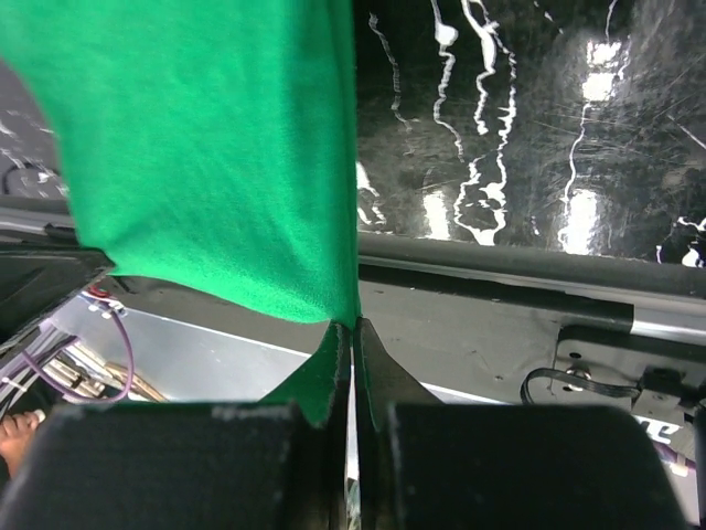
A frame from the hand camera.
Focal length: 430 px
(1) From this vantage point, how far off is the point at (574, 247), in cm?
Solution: 19.5 cm.
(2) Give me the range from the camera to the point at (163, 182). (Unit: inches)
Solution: 9.1 in.
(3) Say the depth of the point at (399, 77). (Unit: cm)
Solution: 16.7 cm.
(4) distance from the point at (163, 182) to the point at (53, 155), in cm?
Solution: 15.3 cm.
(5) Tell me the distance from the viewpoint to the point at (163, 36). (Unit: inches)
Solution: 7.4 in.
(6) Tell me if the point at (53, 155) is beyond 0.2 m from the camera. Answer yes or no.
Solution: Yes.
